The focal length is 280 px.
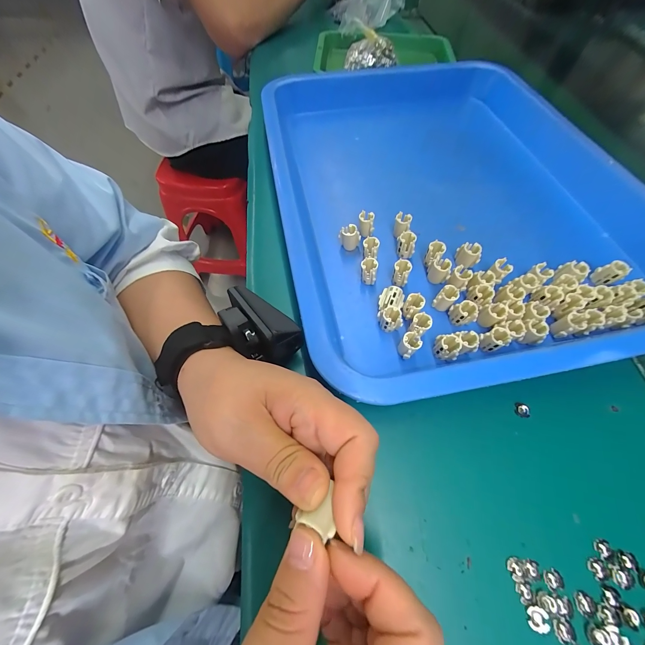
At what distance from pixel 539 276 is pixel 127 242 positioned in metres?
0.347

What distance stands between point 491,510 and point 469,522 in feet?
0.054

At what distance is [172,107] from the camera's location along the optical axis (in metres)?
0.672

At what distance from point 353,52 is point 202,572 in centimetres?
65.3

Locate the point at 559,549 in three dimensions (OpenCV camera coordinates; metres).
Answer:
(0.141, 0.135, 0.167)

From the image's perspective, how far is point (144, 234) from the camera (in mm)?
260

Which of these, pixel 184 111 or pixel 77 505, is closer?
pixel 77 505

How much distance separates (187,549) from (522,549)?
236 millimetres

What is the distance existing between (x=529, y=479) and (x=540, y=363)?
0.255 feet

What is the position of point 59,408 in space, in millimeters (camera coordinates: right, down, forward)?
(-127, 41, 136)

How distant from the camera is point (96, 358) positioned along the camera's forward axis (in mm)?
154

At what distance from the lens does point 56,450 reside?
0.455 feet

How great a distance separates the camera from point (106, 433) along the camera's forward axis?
158 mm

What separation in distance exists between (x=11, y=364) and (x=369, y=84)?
468 millimetres

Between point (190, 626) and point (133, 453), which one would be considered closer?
point (133, 453)

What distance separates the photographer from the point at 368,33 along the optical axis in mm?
419

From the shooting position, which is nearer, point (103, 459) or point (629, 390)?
point (103, 459)

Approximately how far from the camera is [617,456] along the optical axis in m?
0.192

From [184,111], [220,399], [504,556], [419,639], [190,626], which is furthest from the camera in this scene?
[184,111]

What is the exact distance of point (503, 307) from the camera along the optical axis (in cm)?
21.8

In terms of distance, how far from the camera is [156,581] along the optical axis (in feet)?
0.653

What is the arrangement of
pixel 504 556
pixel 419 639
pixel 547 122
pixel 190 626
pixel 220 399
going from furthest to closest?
1. pixel 547 122
2. pixel 190 626
3. pixel 504 556
4. pixel 220 399
5. pixel 419 639

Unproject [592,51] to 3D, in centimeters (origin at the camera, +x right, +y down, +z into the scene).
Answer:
(63.9, -64.1, 66.6)
